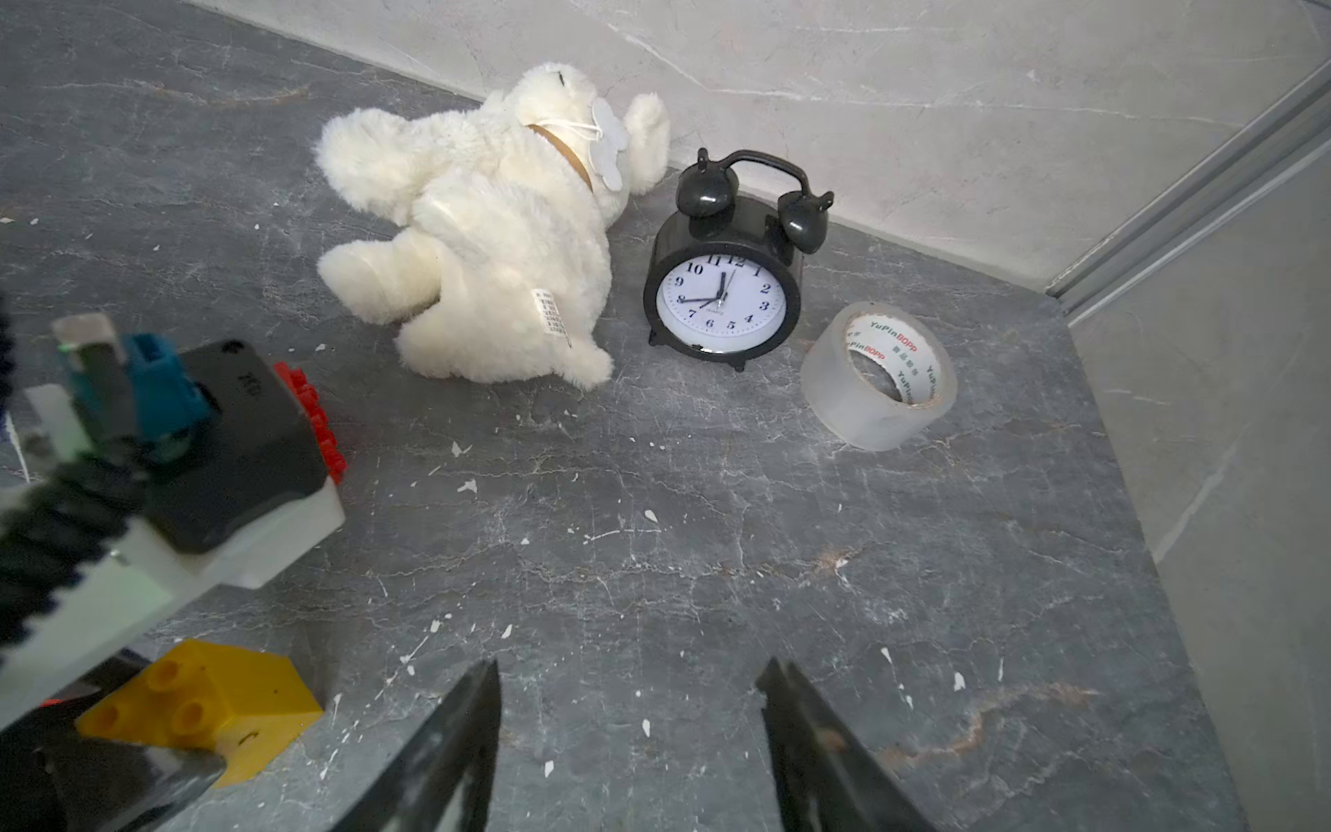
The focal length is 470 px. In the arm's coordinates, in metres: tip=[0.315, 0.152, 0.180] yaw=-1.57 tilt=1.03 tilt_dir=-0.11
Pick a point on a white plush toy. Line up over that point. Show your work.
White plush toy: at (506, 183)
Spot straight below the gripper: (577, 708)
Error right in the picture: about -0.062 m
Error up in the picture: about 0.199 m
Picture right, in the arm's axes = (cos(yaw), sin(yaw)) = (cos(-1.57), sin(-1.57)) = (0.001, -1.000)
Picture up, in the arm's axes = (-sin(yaw), cos(yaw)) = (1.000, 0.001)
Move = error right * picture right + error up * picture up = -0.062 * (0.001, -1.000) + 0.199 * (1.000, 0.001) = (0.199, 0.062) m
Goal = tip + move = (0.315, 0.152) + (0.199, 0.062) = (0.514, 0.214) m
Length of the move = sqrt(0.199^2 + 0.062^2) = 0.208 m
Lined up before moving (within 0.02 m)? 0.208 >= 0.02, so no
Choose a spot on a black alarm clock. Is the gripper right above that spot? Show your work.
Black alarm clock: at (732, 247)
Spot straight below the gripper: (577, 708)
Error right in the picture: about 0.061 m
Error up in the picture: about 0.210 m
Picture right, in the arm's axes = (cos(yaw), sin(yaw)) = (cos(-1.57), sin(-1.57)) = (0.001, -1.000)
Picture up, in the arm's axes = (-sin(yaw), cos(yaw)) = (1.000, 0.001)
Move = error right * picture right + error up * picture up = 0.061 * (0.001, -1.000) + 0.210 * (1.000, 0.001) = (0.210, -0.061) m
Goal = tip + move = (0.315, 0.152) + (0.210, -0.061) = (0.525, 0.091) m
Length of the move = sqrt(0.210^2 + (-0.061)^2) = 0.219 m
Lined up (within 0.02 m)? 0.219 >= 0.02, so no
